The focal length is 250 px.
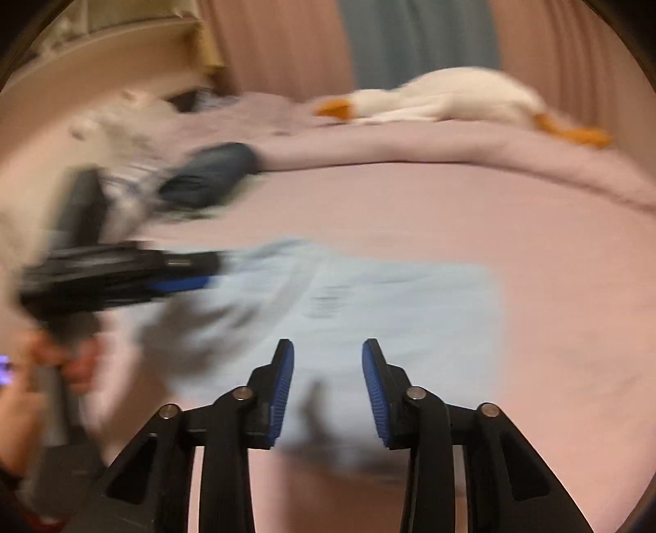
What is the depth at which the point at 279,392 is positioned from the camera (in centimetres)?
8.3

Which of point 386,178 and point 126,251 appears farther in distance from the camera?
point 386,178

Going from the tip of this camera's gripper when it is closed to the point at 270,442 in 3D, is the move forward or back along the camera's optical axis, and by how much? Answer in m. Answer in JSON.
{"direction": "back", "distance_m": 0.067}

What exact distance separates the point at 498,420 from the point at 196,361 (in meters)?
0.212

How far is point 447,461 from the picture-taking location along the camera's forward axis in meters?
0.045

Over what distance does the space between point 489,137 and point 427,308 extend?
15.01 inches

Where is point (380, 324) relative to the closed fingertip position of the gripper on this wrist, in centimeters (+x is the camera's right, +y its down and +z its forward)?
(3.8, -0.3, 4.7)

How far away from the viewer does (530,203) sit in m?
0.250

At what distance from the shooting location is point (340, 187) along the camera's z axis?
0.377m

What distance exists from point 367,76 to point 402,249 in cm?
106.9

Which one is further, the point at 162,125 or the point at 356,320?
the point at 162,125

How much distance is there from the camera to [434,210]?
27.6 centimetres

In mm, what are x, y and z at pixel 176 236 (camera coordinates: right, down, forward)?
(-260, -72, 380)

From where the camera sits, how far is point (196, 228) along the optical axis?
0.385 m

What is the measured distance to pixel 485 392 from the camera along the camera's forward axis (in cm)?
11.8

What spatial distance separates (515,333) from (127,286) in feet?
0.901

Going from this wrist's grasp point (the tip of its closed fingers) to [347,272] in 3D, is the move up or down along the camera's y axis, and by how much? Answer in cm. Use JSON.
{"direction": "up", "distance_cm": 4.1}

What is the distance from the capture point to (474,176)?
1.082ft

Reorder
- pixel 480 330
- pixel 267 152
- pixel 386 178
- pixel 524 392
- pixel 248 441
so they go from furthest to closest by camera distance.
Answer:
pixel 267 152 > pixel 386 178 > pixel 480 330 > pixel 524 392 > pixel 248 441

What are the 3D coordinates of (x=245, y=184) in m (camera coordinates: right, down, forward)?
(-0.165, -0.190, 0.472)

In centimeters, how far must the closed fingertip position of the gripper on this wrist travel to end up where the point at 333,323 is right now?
5.9

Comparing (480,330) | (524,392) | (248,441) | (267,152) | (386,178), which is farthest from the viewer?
(267,152)

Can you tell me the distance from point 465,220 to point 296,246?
7.60 inches

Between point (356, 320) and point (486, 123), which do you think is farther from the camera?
point (486, 123)

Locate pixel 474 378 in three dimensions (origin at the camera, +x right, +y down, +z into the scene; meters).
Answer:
(0.092, 0.062, 0.128)

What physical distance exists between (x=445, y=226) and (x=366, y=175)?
0.197 metres

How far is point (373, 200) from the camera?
0.322 metres
